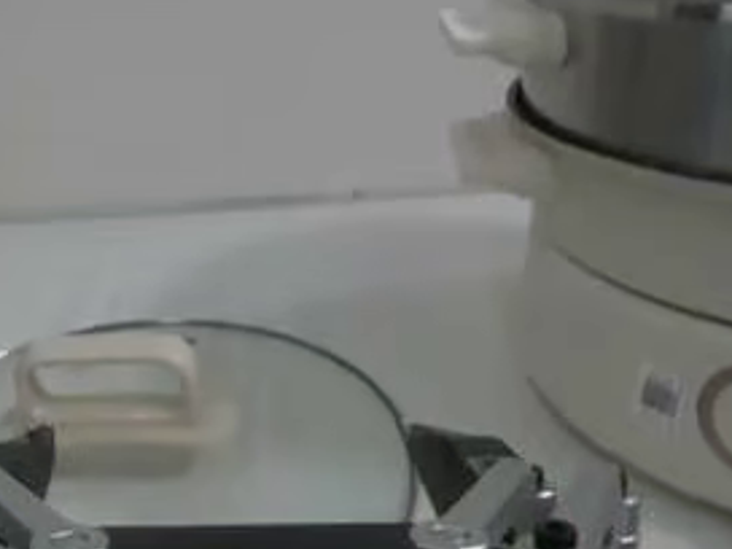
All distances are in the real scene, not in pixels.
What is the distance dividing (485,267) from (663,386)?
0.26 m

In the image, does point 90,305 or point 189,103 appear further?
point 189,103

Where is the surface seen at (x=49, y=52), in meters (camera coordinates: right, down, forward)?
(-0.259, -0.183, 0.688)

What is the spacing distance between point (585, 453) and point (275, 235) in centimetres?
32.3

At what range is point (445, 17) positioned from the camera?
0.41 meters

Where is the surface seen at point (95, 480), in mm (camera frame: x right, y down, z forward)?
(-131, 100, 415)

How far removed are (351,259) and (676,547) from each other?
0.31 m

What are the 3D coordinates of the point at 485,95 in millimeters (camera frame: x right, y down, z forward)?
(91, -144, 733)

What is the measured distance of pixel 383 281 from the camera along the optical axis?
0.62 m

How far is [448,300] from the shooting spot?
1.935 ft

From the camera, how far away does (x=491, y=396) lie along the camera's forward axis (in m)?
0.49

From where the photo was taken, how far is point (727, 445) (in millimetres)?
374

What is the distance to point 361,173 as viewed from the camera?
75.2 cm

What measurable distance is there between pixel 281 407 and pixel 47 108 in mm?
385

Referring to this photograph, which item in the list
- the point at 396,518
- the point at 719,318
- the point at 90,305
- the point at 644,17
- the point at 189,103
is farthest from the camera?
the point at 189,103

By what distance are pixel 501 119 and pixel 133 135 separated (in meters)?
0.39

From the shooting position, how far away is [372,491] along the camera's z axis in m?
0.42

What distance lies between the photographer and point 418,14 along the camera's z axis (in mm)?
701

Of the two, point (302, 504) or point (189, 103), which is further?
point (189, 103)

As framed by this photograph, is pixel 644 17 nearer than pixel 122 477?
Yes

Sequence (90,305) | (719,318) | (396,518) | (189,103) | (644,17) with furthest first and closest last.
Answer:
(189,103)
(90,305)
(396,518)
(719,318)
(644,17)

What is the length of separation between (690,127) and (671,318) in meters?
0.08

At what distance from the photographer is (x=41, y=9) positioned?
26.54 inches
